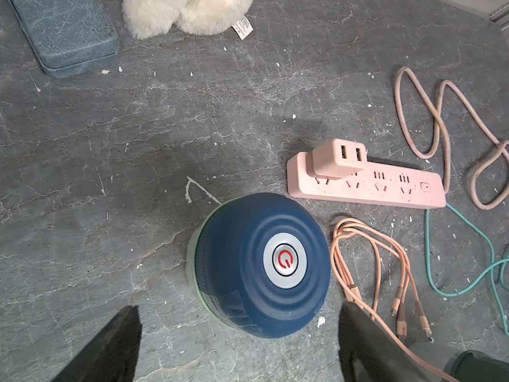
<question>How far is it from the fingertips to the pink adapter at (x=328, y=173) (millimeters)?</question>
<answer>approximately 207 millimetres</answer>
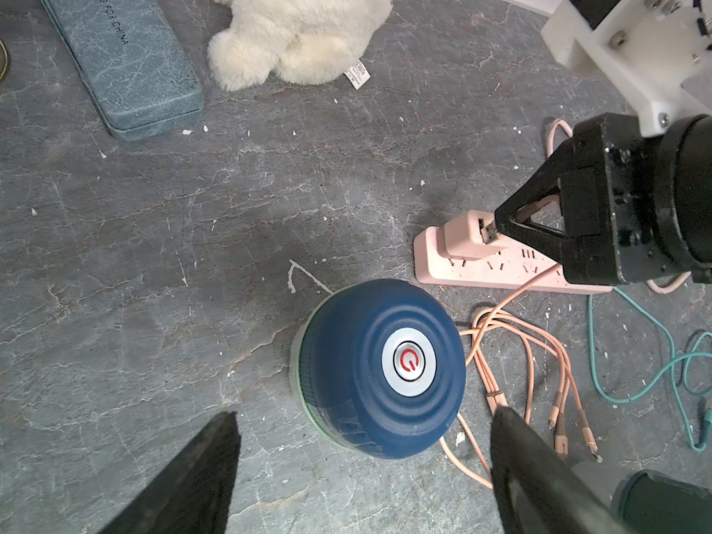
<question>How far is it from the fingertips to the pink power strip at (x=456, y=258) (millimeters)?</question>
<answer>approximately 222 millimetres</answer>
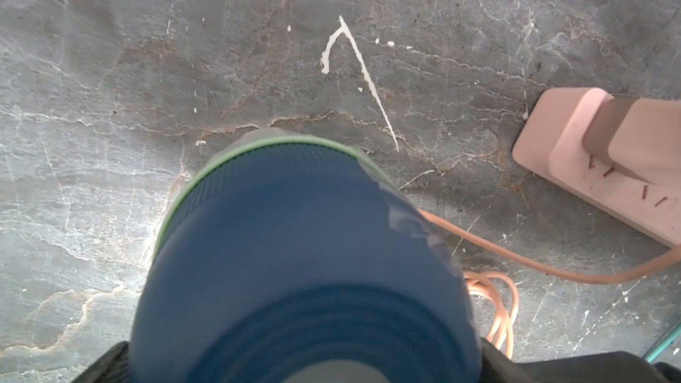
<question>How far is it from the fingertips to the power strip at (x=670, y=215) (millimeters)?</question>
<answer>approximately 228 millimetres</answer>
